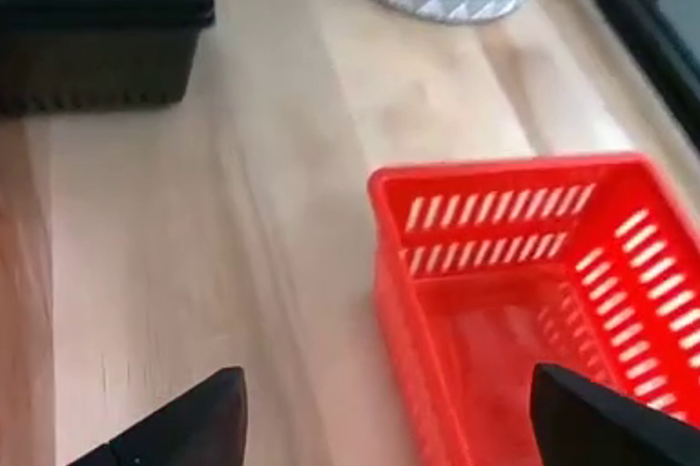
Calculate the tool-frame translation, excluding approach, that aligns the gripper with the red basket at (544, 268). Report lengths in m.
Right: 0.076 meters / down: 0.025 meters.
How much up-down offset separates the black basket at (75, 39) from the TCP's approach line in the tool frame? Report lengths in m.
Up: 0.065 meters.
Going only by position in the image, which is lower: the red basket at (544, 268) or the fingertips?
The fingertips.
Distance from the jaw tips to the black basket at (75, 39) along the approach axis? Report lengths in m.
Roughly 0.136 meters.
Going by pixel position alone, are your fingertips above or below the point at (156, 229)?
Below.
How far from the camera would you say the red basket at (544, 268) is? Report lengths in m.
Roughly 0.254 meters.
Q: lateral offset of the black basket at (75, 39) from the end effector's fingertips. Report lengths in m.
Left: 0.107 meters.
